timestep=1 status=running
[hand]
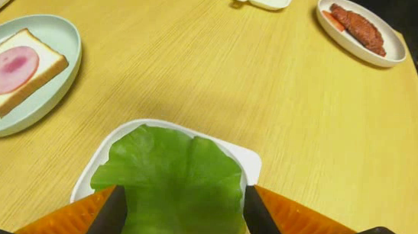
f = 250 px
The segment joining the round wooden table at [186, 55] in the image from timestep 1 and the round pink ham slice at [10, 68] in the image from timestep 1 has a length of 8.9 inches.
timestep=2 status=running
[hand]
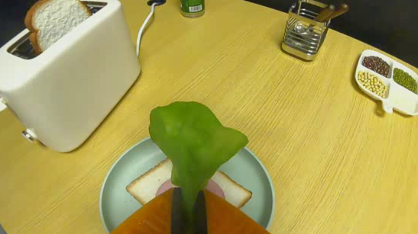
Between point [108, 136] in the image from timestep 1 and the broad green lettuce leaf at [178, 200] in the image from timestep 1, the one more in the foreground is the broad green lettuce leaf at [178, 200] in the image from timestep 1.
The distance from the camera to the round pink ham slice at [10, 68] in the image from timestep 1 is 8.8 inches.
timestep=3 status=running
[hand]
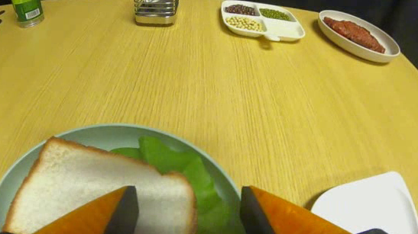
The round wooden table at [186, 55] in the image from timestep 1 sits 12.3 inches from the camera.
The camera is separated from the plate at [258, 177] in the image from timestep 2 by 11.3 inches.
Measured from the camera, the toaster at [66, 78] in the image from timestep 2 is 10.4 inches away.
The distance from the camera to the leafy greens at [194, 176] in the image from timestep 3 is 7.6 inches.
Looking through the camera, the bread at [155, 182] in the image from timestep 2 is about 10.8 inches away.
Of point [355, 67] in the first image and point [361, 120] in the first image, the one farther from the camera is point [355, 67] in the first image.
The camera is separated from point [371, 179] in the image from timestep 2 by 11.6 inches.
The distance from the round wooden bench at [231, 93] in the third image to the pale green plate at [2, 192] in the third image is 10.7 inches.
